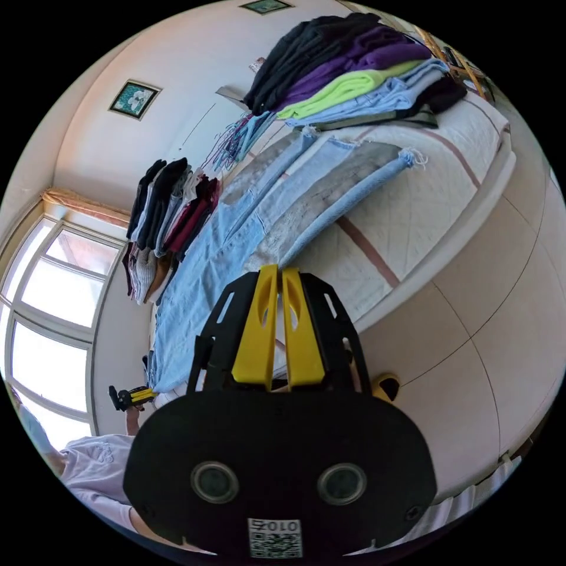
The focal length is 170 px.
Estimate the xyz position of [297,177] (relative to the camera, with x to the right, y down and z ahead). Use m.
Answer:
(0.023, -0.194, 0.252)

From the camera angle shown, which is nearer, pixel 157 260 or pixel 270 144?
pixel 270 144

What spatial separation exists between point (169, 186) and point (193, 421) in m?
0.673

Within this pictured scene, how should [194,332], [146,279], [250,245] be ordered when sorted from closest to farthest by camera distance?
[250,245] → [194,332] → [146,279]

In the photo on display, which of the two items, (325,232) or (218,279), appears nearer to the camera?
(325,232)

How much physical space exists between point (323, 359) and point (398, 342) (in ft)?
2.313

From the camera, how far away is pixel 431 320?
499 mm

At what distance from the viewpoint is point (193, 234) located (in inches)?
24.53

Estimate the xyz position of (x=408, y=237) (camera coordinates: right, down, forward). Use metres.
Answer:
(0.145, -0.059, 0.155)

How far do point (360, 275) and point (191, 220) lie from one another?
0.649 meters

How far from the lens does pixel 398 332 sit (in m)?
0.577

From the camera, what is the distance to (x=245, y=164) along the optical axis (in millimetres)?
512

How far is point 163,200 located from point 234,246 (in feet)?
1.276

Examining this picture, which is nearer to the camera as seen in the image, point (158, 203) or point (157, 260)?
point (158, 203)

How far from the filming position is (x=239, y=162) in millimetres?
594

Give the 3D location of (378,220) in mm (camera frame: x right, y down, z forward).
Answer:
(109, -78, 162)

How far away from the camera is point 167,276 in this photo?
75.9 centimetres

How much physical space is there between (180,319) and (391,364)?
2.633 feet

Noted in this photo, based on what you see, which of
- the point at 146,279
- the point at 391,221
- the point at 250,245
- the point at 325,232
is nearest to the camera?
the point at 391,221

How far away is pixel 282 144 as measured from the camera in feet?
1.096

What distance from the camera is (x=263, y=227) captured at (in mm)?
278

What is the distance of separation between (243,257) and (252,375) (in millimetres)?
268

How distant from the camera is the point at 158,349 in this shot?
1.846 feet
